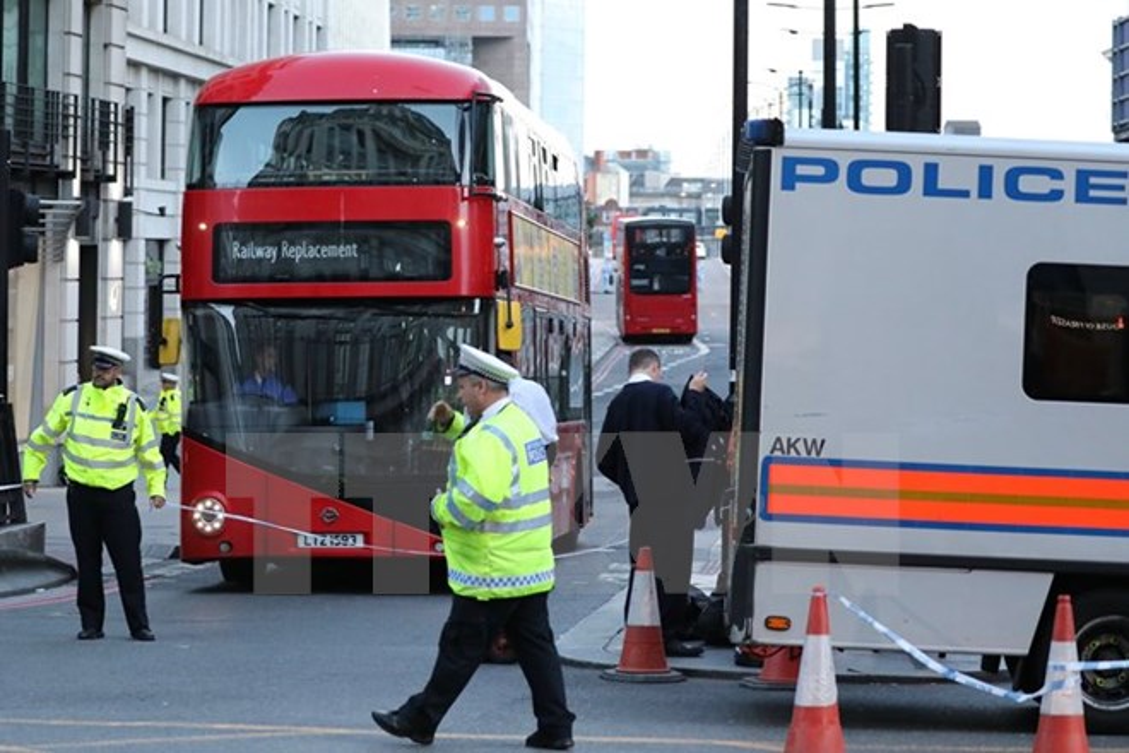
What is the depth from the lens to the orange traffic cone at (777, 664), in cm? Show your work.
Edges: (760, 669), (798, 669)
True size across the view ≈ 20.7 cm
Size in the image = 798 - 760 = 38 px
Focal length ≈ 2480 px
Depth = focal length * true size / size in the image = 2480 * 20.7 / 38 = 1350.9 cm
